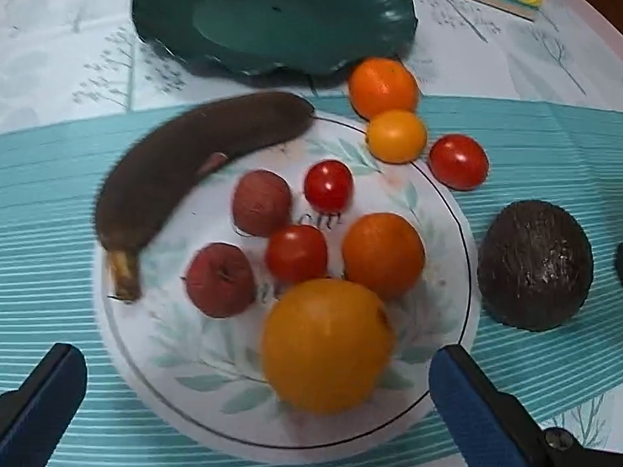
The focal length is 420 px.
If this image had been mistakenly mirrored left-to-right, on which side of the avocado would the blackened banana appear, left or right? right
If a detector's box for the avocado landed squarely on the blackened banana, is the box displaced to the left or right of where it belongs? left
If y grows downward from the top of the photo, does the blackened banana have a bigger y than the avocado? no
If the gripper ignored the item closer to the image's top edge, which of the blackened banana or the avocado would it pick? the avocado
